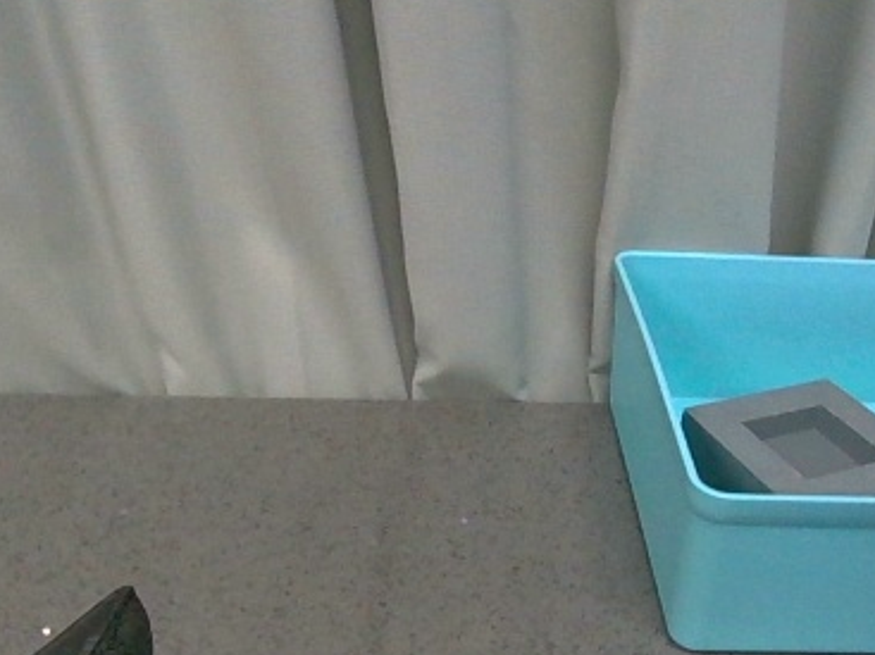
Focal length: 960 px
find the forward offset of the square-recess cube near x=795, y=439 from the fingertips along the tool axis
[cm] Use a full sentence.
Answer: In the gripper's forward direction, the gap from the tips to the square-recess cube near x=795, y=439 measures 33 cm.
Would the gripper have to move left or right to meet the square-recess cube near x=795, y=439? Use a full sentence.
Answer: Relative to my fingers, the square-recess cube near x=795, y=439 is on my right.
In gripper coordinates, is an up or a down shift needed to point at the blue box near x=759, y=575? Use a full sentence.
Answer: For pointing at the blue box near x=759, y=575, the required vertical shift in the gripper frame is down.
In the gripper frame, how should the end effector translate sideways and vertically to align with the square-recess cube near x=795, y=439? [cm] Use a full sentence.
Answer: To center the square-recess cube near x=795, y=439 on the tool axis, the gripper moves 16 cm to the right and 17 cm down.
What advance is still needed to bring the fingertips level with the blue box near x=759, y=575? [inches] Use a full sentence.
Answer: The approach-axis offset between the TCP and the blue box near x=759, y=575 is 10 in.
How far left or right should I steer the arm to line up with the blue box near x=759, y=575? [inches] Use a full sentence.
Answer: With respect to the gripper tips, the lateral displacement of the blue box near x=759, y=575 is 5 in to the right.
